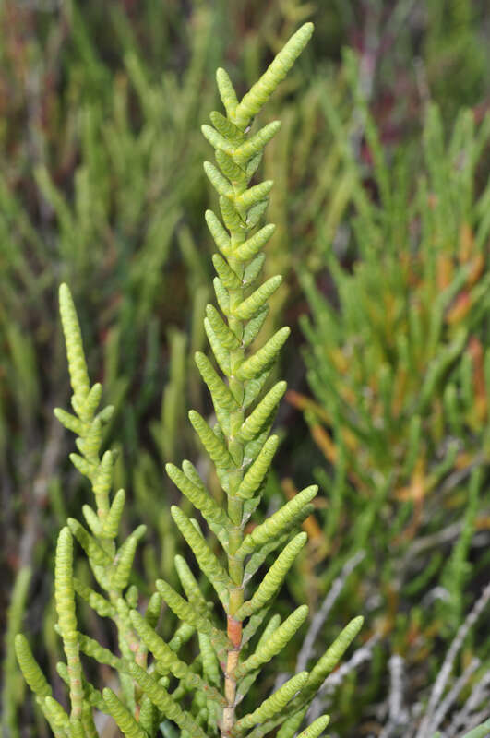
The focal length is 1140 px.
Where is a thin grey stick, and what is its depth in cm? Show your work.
Position in the image: (326, 612)
Edges: (295, 672), (358, 551)
Apparent span = √((358 − 295)² + (672 − 551)²) = 136 px
Actual span ≈ 4.5 cm
Depth = focal length × actual span ÷ apparent span = 1140 × 4.5 ÷ 136 = 37.7 cm
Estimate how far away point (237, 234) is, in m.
0.252
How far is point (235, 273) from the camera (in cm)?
25.4
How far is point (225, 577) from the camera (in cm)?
26.3
